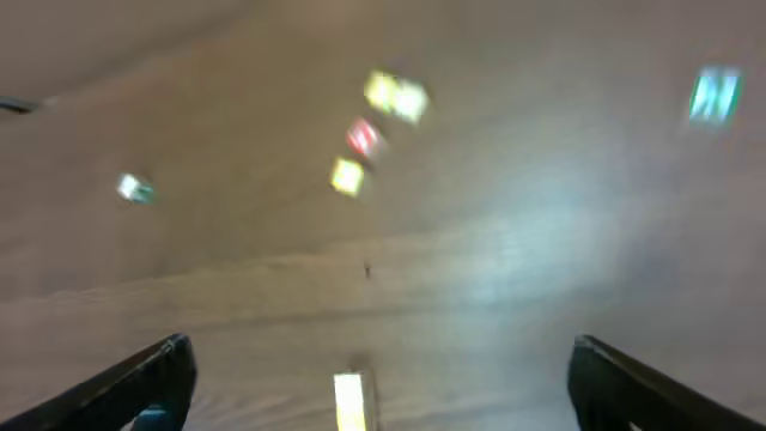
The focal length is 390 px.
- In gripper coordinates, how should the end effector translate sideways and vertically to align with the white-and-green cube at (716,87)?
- 10.4 in right, 1.4 in up
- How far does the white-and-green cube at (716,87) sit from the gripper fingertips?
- approximately 14.4 in
